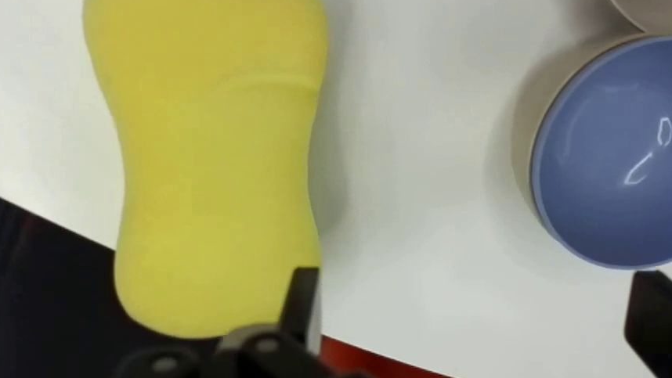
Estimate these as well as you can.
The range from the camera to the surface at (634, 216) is 0.40 m.
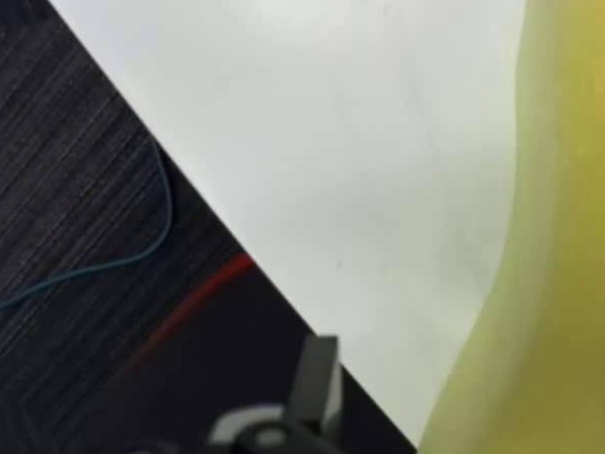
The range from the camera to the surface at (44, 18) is 1.04 m.
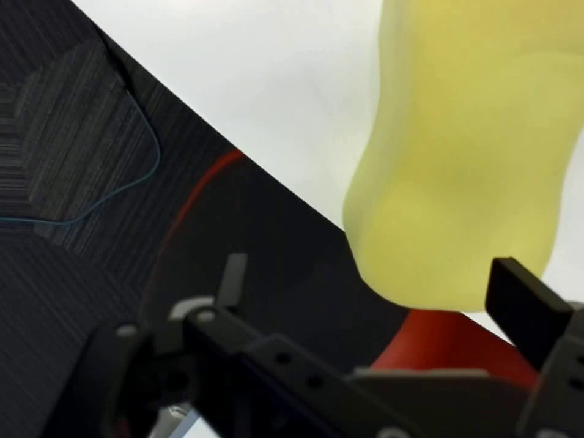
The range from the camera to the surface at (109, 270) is 1.21 m.
